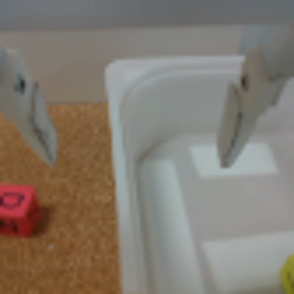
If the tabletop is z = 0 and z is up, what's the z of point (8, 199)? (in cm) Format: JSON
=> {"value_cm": 3.6}
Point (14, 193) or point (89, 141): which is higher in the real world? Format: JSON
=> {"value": "point (14, 193)"}
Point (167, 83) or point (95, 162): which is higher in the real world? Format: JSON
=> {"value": "point (167, 83)"}
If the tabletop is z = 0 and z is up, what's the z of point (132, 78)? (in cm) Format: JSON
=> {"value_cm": 9.8}
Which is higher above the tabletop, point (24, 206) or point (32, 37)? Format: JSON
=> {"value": "point (32, 37)"}
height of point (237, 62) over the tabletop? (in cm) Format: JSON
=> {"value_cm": 10.1}
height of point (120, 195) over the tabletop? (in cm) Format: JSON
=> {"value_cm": 10.0}
